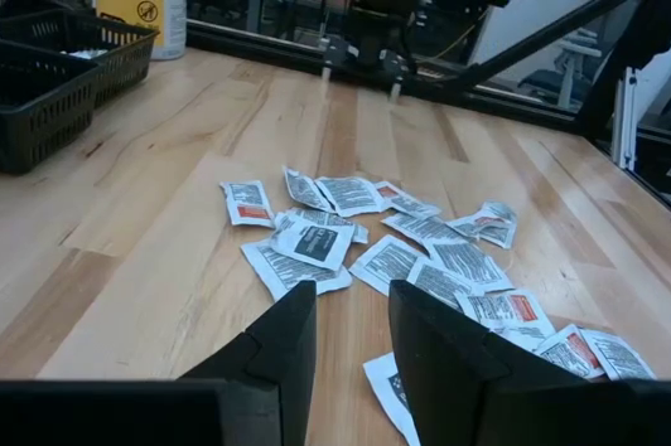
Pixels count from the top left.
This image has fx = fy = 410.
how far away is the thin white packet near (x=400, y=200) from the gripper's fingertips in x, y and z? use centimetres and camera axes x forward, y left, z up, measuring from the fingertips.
(23.8, -6.0, 4.4)
